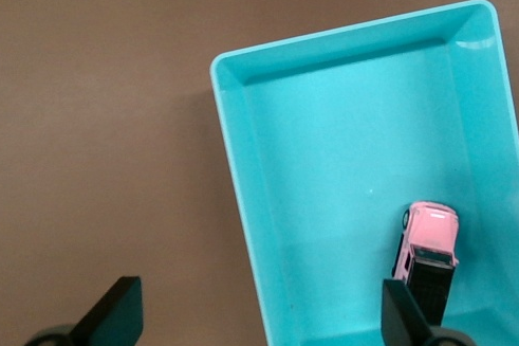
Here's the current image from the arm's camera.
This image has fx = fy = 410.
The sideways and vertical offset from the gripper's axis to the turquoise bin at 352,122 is 7.3 centimeters to the right and 4.7 centimeters up.
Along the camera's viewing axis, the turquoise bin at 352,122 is 41.4 centimeters out.
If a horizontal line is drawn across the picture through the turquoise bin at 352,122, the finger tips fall below it.
